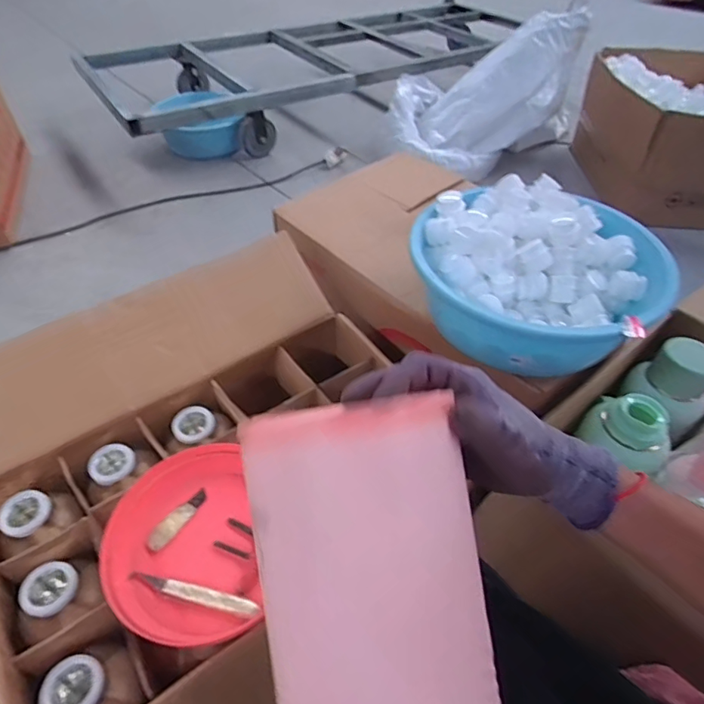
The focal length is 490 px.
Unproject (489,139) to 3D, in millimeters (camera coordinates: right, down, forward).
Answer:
(439, -681, 1574)

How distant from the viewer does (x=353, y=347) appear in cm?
88.7

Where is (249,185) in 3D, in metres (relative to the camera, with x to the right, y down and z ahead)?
(-0.354, -0.577, 1.701)

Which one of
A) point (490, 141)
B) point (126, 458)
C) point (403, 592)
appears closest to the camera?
point (403, 592)

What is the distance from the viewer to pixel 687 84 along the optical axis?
154.6cm

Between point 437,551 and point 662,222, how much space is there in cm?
154.2

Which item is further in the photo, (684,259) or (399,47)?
(399,47)

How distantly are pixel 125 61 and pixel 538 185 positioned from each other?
2.05 m

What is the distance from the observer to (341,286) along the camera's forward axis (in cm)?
95.6

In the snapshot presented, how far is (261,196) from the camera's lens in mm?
1632

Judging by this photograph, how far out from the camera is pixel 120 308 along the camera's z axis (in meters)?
0.77

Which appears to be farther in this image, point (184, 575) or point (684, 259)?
point (684, 259)

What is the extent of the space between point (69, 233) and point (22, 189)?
0.31 meters

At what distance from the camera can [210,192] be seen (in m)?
1.67

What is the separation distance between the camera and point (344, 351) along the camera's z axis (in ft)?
3.04

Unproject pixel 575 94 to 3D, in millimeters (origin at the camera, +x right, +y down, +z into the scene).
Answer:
(837, -961, 1836)

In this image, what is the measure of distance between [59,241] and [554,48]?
64.11 inches

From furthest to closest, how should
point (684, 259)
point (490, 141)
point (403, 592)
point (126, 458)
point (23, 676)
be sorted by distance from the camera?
1. point (490, 141)
2. point (684, 259)
3. point (126, 458)
4. point (23, 676)
5. point (403, 592)

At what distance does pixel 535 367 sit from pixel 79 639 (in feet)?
2.13

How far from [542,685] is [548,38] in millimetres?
1720

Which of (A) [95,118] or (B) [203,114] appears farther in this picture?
(A) [95,118]

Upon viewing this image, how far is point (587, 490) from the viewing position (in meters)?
0.32

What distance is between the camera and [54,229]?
4.939 feet
